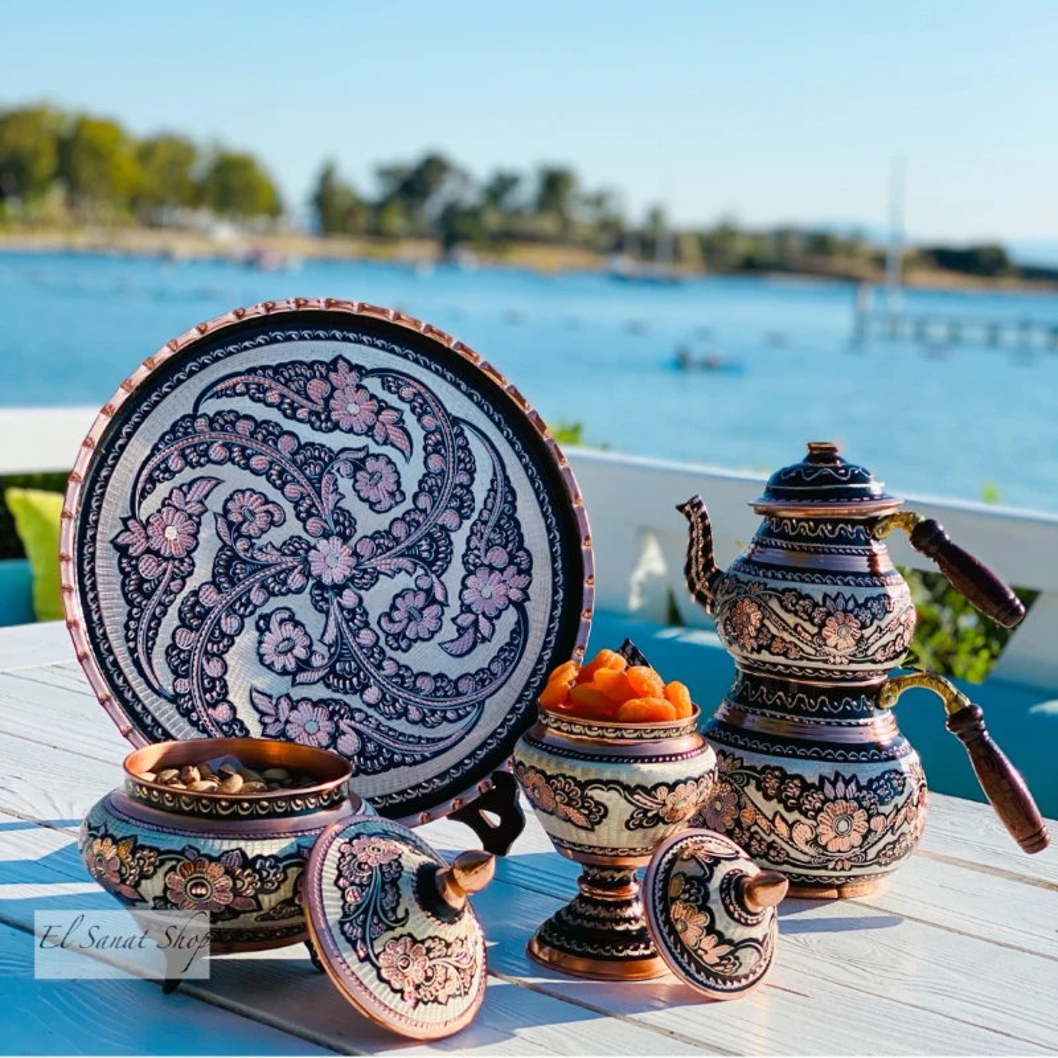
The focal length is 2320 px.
The camera sees the bowl lid at pixel column 397, row 925 at a depth of 111 cm.
The longest measurement of the pile of dried apricot at pixel column 615, row 692 is around 7 cm.
The estimated width of the bowl lid at pixel column 397, row 925 is 11 cm.
